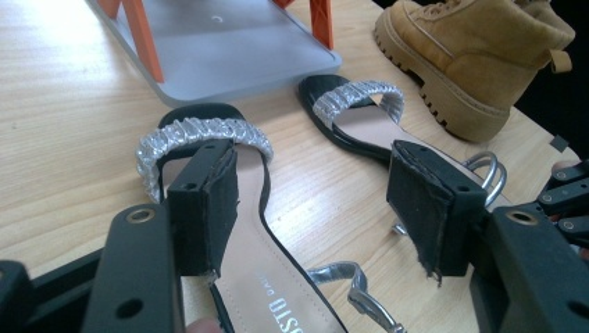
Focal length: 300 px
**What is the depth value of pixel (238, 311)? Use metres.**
0.144 m.

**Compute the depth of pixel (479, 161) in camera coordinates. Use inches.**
That's 10.7 in.

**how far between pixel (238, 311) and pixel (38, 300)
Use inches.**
About 3.8 in apart.

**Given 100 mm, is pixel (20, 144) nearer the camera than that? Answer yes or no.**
No

